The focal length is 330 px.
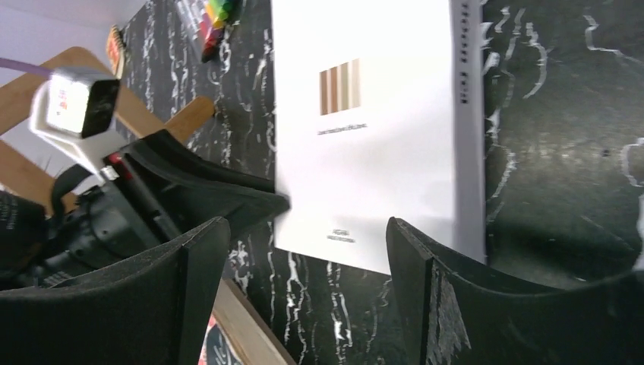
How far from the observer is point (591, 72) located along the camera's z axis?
159mm

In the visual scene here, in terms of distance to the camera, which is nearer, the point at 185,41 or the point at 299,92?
the point at 299,92

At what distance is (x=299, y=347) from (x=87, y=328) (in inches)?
11.65

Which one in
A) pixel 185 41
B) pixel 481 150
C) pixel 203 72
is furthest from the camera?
pixel 185 41

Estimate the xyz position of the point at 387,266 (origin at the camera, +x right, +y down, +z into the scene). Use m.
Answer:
(0.038, 0.048, 0.194)

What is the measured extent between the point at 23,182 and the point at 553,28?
422mm

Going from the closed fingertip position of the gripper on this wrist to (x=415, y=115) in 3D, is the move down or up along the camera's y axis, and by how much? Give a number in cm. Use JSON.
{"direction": "up", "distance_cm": 5.6}

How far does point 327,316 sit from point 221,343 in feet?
0.410

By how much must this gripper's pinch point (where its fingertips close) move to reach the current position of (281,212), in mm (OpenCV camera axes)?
(-25, 3, 112)

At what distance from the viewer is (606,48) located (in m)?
0.155

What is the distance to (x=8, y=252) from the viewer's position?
208 millimetres

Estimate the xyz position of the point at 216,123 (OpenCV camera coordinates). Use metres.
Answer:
(-0.140, -0.083, 0.436)

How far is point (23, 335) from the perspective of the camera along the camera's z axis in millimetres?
50

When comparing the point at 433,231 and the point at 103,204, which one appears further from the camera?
the point at 103,204

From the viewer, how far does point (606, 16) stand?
0.155 metres

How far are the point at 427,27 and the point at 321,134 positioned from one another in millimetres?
95

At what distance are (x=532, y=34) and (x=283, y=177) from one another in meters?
0.187

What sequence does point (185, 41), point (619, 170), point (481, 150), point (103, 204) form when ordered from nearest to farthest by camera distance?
point (619, 170), point (481, 150), point (103, 204), point (185, 41)

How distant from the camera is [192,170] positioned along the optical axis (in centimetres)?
26.0

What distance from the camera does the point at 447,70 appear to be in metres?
0.166

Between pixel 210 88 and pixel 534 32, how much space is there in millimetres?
382

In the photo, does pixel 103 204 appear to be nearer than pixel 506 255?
No

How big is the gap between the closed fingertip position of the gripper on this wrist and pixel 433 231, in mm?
71

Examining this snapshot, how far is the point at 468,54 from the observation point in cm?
17.3

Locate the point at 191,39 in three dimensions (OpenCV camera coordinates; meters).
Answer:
(-0.182, -0.202, 0.454)

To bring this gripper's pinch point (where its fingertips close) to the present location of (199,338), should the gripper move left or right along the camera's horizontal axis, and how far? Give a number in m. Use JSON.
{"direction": "left", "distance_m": 0.035}

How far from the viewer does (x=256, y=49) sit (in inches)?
14.42
